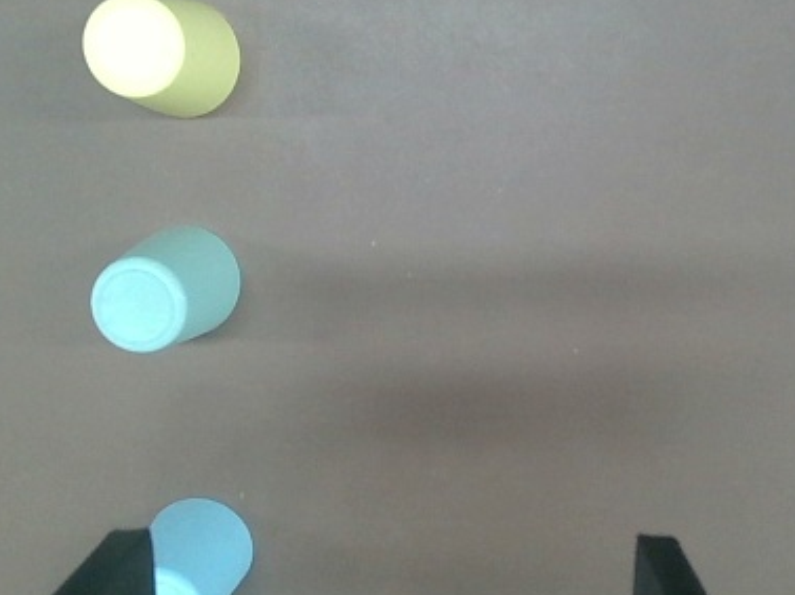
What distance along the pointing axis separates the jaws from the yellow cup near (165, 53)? Estimated 11.8 in.
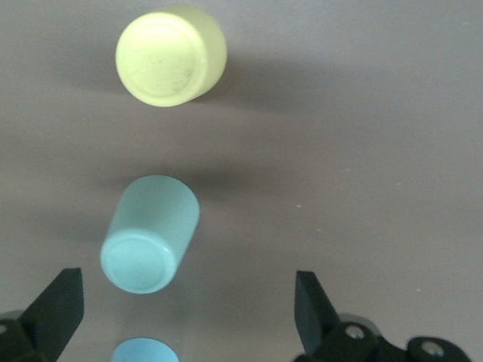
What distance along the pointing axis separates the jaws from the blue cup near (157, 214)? Estimated 4.5 in.
